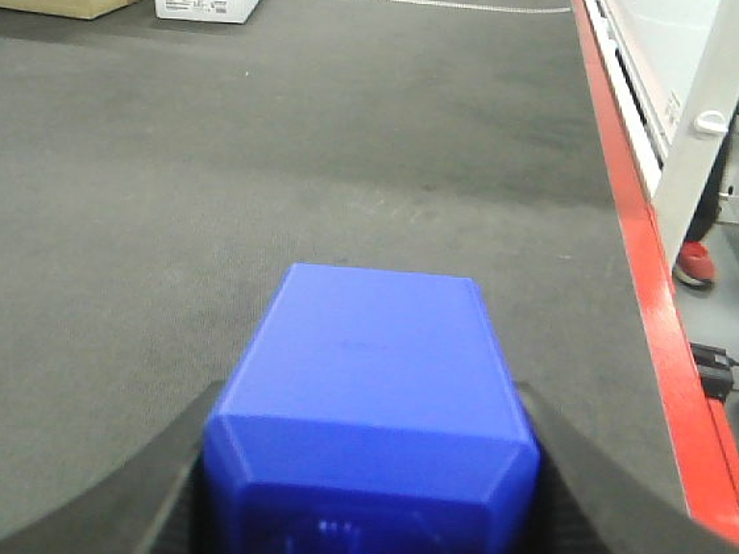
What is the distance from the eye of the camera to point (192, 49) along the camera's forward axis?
94.5cm

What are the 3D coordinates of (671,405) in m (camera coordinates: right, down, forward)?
(0.192, 0.082, 0.420)

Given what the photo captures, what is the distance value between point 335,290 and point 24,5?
1.13 meters

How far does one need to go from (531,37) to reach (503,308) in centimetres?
73.5

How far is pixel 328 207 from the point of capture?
60.3cm

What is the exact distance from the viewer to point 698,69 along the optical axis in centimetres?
56.1

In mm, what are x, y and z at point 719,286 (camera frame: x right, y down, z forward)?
(1025, 27, 1923)

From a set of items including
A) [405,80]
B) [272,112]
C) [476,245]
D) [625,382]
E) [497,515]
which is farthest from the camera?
[405,80]

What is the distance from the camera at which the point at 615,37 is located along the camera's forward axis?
102.5 cm

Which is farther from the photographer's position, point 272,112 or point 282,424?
point 272,112

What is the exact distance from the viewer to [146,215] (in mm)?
575

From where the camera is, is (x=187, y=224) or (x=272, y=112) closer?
(x=187, y=224)

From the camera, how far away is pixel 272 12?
1.12 metres

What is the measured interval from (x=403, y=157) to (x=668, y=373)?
0.36m

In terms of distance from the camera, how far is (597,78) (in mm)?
927

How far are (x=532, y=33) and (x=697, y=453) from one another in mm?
874

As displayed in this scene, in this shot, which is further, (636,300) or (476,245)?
(476,245)

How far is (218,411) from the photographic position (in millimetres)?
95

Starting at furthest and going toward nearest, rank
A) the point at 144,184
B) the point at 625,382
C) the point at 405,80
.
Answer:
the point at 405,80 > the point at 144,184 > the point at 625,382

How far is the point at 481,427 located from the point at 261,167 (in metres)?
0.60

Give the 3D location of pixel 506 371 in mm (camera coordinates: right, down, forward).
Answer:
(23, 16, 112)

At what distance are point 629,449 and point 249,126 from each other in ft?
1.74

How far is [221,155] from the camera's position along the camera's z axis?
2.225 feet
